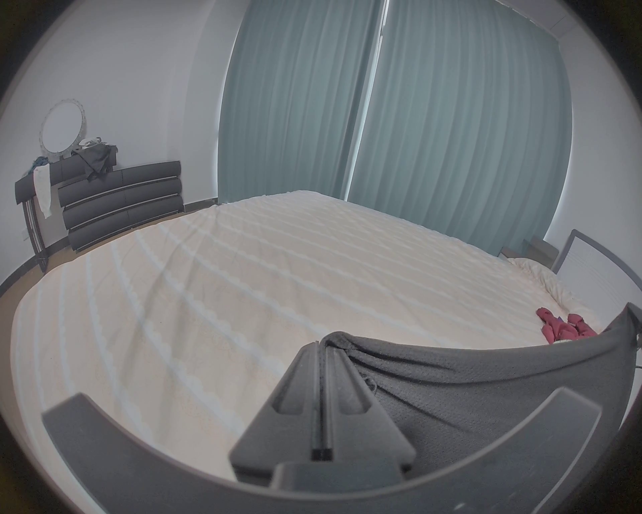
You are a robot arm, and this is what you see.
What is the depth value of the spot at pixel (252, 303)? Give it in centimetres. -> 25 cm
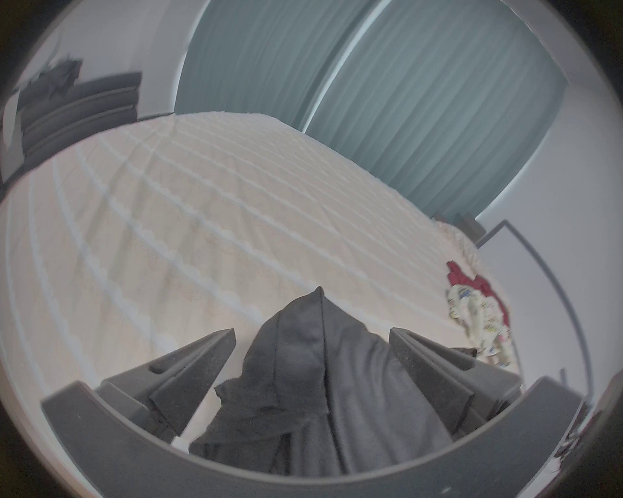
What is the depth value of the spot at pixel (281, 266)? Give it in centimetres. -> 23 cm
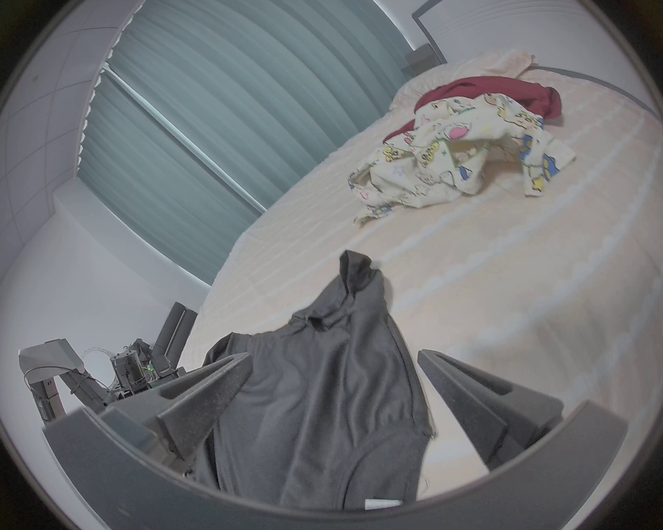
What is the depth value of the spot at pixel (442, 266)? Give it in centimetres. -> 19 cm
